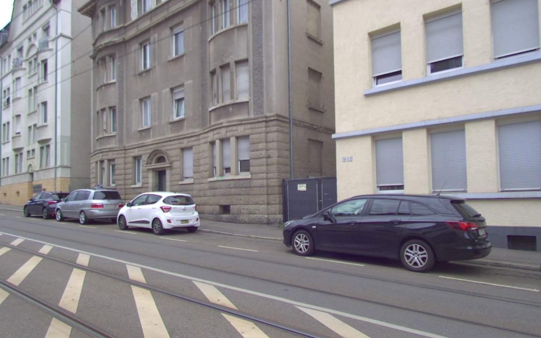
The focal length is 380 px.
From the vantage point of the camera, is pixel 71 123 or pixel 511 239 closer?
pixel 511 239

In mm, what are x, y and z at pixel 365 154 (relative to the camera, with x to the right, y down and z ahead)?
(3008, -438, 12239)

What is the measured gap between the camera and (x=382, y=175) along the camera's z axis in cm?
1210

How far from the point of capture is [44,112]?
31.1 metres

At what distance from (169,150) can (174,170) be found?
1.08 m

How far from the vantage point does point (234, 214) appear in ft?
51.9

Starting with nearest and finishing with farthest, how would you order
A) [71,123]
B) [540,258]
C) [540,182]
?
[540,258] → [540,182] → [71,123]

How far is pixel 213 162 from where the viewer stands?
17.3 m

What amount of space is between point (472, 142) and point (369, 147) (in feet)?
9.47

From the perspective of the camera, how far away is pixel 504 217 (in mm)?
9723

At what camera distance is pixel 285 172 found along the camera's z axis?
15.6m

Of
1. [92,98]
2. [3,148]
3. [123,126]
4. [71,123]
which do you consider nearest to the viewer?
[123,126]

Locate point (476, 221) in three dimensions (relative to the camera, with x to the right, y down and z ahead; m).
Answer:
(3.74, 0.93, 7.00)

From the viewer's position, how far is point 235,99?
16.2m

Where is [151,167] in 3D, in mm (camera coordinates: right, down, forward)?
(-6533, -101, 20589)

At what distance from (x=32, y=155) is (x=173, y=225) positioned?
24.2m

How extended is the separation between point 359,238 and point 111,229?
972 centimetres

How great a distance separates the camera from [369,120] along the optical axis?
12.2 meters

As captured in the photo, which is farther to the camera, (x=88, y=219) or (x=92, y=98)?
(x=92, y=98)

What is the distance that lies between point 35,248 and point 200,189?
919 centimetres

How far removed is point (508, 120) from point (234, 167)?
9.81m

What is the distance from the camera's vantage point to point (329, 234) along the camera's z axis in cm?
840

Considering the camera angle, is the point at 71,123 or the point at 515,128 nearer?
the point at 515,128
